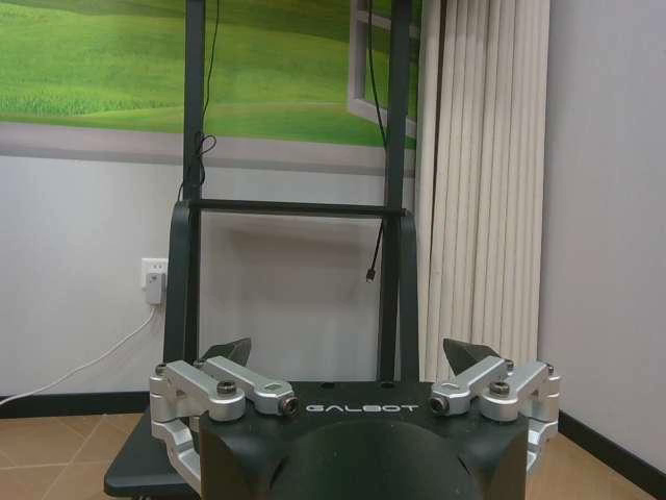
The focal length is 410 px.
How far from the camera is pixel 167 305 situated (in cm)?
87.3

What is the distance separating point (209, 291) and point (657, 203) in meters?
1.110

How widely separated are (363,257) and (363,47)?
24.40 inches

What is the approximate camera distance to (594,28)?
1032mm

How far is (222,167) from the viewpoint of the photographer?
114.2 cm

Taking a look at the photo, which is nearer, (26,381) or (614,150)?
(614,150)

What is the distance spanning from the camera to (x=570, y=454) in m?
1.012

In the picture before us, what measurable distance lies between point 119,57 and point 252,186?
0.481 metres

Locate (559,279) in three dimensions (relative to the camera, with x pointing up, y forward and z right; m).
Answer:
(-0.074, 1.134, 0.651)

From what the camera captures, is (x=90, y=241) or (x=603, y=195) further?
(x=90, y=241)

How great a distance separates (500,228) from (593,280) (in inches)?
10.40

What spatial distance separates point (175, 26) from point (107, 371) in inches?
37.89

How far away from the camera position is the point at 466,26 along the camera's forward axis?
1095mm

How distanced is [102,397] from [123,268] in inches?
14.32

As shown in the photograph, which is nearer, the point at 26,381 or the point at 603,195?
the point at 603,195

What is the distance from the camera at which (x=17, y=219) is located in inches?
41.60

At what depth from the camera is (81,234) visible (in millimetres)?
1088

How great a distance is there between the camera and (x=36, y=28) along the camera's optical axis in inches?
40.61

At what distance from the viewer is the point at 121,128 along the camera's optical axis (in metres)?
1.085

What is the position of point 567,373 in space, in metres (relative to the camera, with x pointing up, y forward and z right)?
(-0.326, 1.095, 0.653)

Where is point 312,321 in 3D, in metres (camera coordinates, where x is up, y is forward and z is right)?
(-0.204, 1.221, -0.043)
